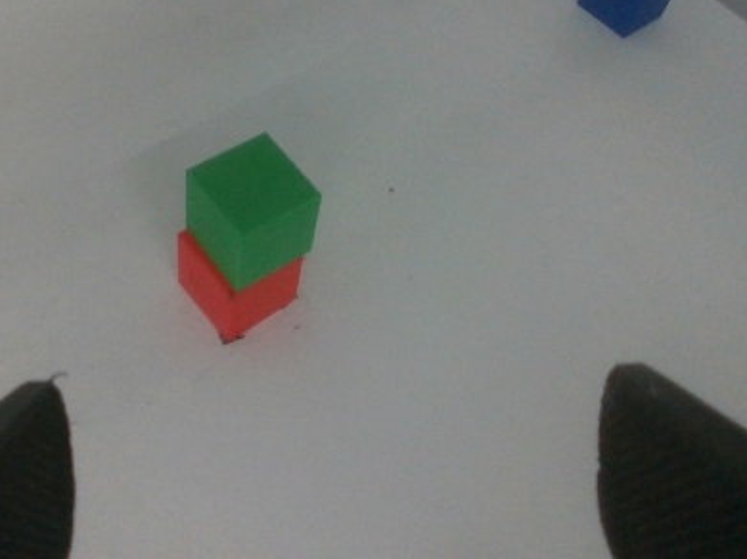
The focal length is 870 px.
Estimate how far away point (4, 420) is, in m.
0.10
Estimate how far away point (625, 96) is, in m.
0.65
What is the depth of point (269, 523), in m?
0.44
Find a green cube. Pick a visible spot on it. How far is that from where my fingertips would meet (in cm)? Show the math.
Where the fingertips would meet: at (335, 440), depth ~ 11.9 cm
Green cube: at (253, 198), depth ~ 42.7 cm
Forward = object depth - fingertip depth = 42.7 - 11.9 = 30.8 cm
Right of the fingertips ~ -3.0 cm
Down from the fingertips ~ -3.9 cm
Total distance = sqrt(forward**2 + right**2 + down**2) = sqrt(30.8**2 + (-3.0)**2 + (-3.9)**2) = 31.2 cm
